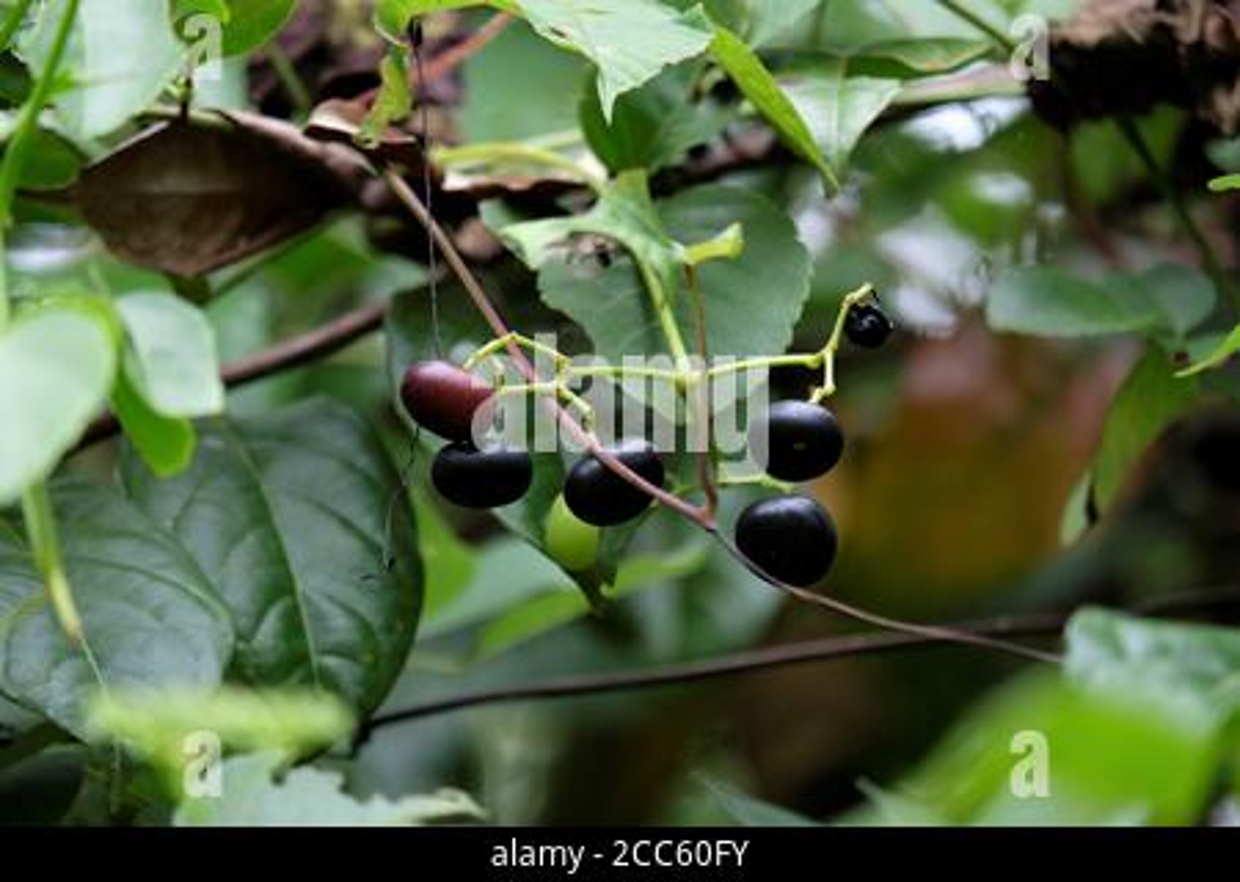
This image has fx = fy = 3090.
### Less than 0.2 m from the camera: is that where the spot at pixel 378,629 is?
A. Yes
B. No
B

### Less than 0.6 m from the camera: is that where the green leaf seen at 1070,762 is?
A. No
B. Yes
B

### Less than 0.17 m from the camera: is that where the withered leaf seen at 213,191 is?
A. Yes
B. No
B

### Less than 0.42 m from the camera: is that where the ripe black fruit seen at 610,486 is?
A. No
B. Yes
B

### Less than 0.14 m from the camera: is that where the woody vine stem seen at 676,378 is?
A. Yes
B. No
B

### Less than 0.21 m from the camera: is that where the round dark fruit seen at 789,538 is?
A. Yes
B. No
B

